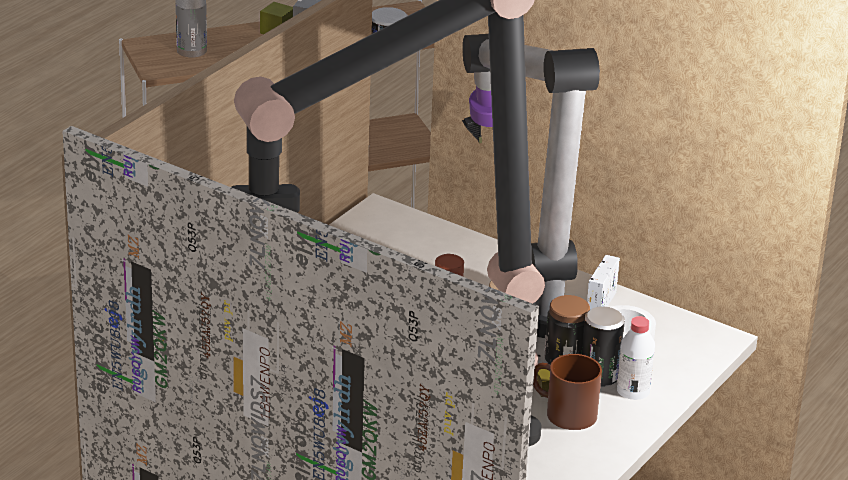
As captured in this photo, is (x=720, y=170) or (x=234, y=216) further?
(x=720, y=170)

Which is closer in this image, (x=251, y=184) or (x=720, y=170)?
(x=251, y=184)

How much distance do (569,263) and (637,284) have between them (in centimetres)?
49.9

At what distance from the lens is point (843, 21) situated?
12.317 feet

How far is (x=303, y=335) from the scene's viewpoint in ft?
10.759

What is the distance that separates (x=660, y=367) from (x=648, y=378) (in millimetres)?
99

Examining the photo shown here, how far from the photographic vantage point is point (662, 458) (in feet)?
14.446

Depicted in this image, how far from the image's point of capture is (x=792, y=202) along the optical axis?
3969mm

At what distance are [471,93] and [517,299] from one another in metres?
1.110

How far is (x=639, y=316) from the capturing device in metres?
3.661

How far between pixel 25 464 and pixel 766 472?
5.475 ft

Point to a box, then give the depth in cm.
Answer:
(603,282), 386.1 cm

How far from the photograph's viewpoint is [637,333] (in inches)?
143.52

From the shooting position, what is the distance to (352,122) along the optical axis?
412.6 centimetres

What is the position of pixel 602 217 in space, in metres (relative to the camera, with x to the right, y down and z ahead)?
(0.336, -0.042, 4.226)

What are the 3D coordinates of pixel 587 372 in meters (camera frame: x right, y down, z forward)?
(0.266, 0.215, 3.648)

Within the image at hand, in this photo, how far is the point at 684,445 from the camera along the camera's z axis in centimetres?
435.6

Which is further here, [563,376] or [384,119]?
[384,119]

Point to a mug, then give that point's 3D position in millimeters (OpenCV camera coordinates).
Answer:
(571, 391), at (235, 242, 3581)
